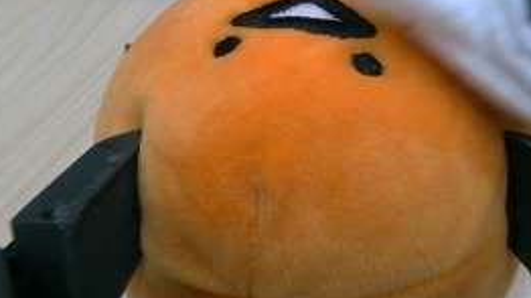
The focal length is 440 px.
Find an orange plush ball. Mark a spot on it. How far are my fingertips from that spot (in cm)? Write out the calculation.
Where the fingertips would meet: pixel (323, 153), depth ≈ 11.4 cm
Orange plush ball: pixel (329, 260), depth ≈ 6.7 cm
Ahead = object depth - fingertip depth = 6.7 - 11.4 = -4.7 cm
Right of the fingertips ≈ -0.3 cm
Down from the fingertips ≈ 1.3 cm
Total distance = √(ahead² + right² + down²) = √((-4.7)² + (-0.3)² + 1.3²) = 4.9 cm
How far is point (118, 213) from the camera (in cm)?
7.3
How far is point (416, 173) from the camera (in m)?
0.069
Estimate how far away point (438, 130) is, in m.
0.071
